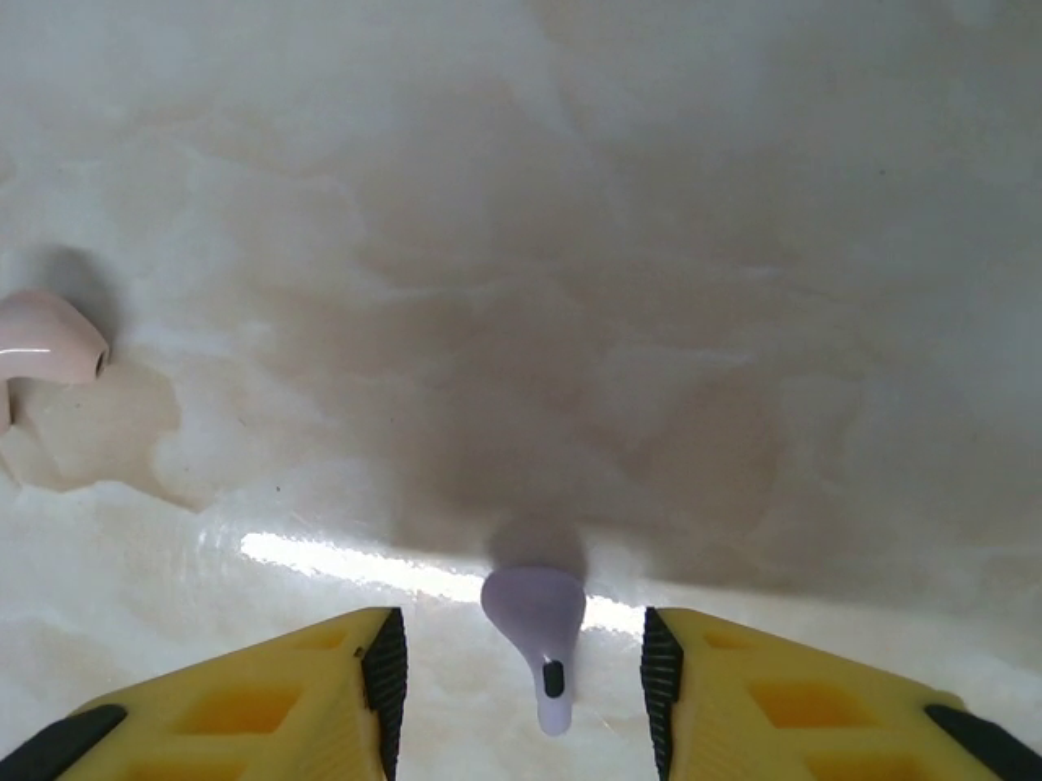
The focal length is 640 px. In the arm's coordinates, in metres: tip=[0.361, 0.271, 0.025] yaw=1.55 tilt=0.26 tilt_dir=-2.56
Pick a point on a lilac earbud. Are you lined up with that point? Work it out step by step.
Lilac earbud: pixel (536, 607)
Spot straight below the gripper: (535, 596)
Gap right in the picture ≈ 0.000 m
Gap up in the picture ≈ -0.002 m
Picture right, in the arm's axes = (cos(yaw), sin(yaw)) = (cos(1.55), sin(1.55)) = (0.021, 1.000)
Picture up, in the arm's axes = (-sin(yaw), cos(yaw)) = (-1.000, 0.021)
Move = gap right × picture right + gap up × picture up = 0.000 × (0.021, 1.000) + (-0.002) × (-1.000, 0.021) = (0.002, 0.000) m
Target = tip + move = (0.361, 0.271) + (0.002, 0.000) = (0.363, 0.271) m
Distance to move = √(0.002² + 0.000²) = 0.002 m
Lined up (within 0.02 m)? 0.002 < 0.02, so yes
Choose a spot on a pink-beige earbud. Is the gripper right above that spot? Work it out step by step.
Pink-beige earbud: pixel (48, 334)
Spot straight below the gripper: (535, 596)
Gap right in the picture ≈ -0.073 m
Gap up in the picture ≈ 0.043 m
Picture right, in the arm's axes = (cos(yaw), sin(yaw)) = (cos(1.55), sin(1.55)) = (0.021, 1.000)
Picture up, in the arm's axes = (-sin(yaw), cos(yaw)) = (-1.000, 0.021)
Move = gap right × picture right + gap up × picture up = -0.073 × (0.021, 1.000) + 0.043 × (-1.000, 0.021) = (-0.045, -0.072) m
Target = tip + move = (0.361, 0.271) + (-0.045, -0.072) = (0.316, 0.199) m
Distance to move = √((-0.045)² + (-0.072)²) = 0.085 m
Lined up (within 0.02 m)? 0.085 ≥ 0.02, so no
